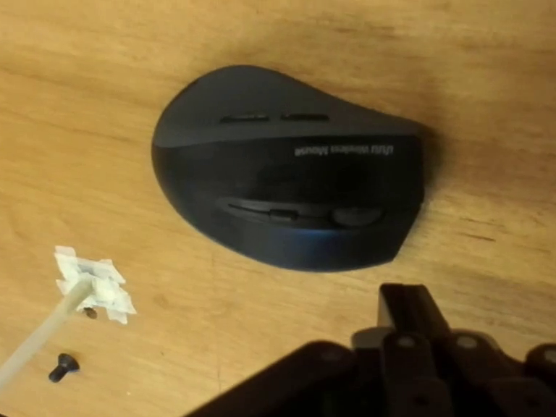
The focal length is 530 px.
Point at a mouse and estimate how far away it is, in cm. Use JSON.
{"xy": [287, 170], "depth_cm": 16.4}
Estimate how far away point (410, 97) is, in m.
0.174
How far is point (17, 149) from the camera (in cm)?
25.2
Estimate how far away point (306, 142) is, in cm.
16.0
